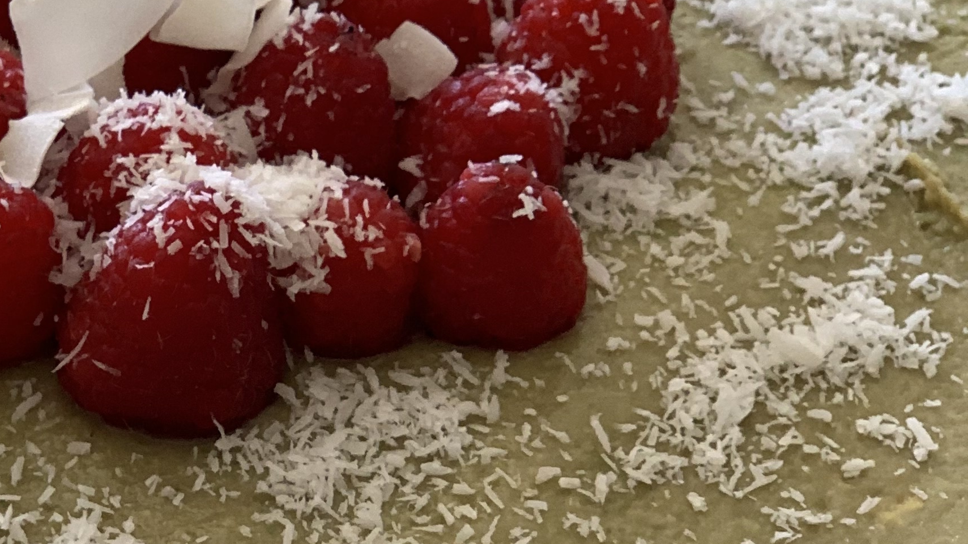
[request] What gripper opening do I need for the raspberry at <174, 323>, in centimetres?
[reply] Best guess: 2.0 cm.
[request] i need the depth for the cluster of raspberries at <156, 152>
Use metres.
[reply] The camera is 0.301 m from the cluster of raspberries at <156, 152>.
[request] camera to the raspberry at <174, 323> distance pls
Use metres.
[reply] Maybe 0.289 m.
